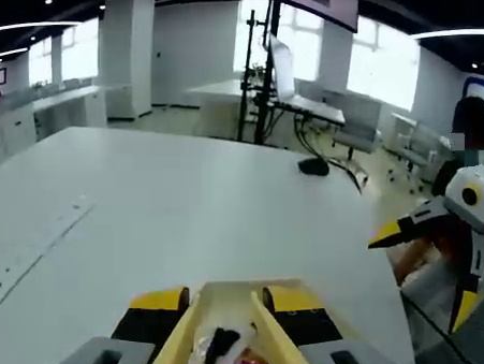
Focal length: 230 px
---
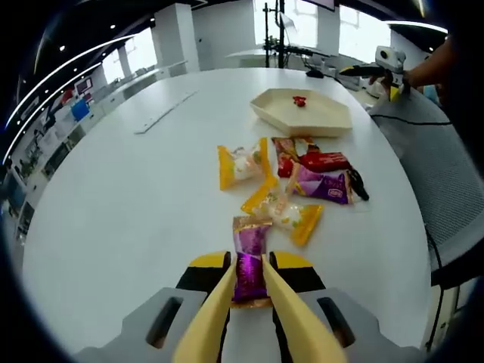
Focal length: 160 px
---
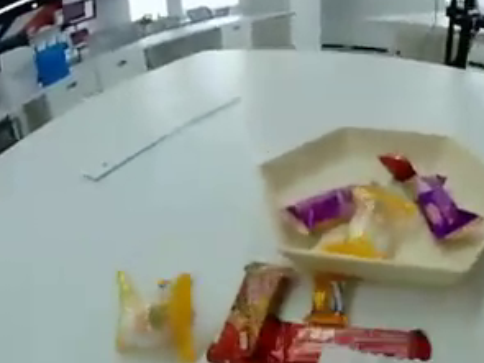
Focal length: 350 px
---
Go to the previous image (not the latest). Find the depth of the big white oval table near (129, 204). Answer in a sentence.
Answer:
The big white oval table near (129, 204) is at a depth of 184 millimeters.
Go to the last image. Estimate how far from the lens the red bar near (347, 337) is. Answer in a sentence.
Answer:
The distance from the camera to the red bar near (347, 337) comes out to 169 millimeters.
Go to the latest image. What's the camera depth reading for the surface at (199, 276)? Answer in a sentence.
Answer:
The surface at (199, 276) has a depth from the camera of 257 millimeters.
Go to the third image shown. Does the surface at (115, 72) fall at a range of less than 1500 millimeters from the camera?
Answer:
no
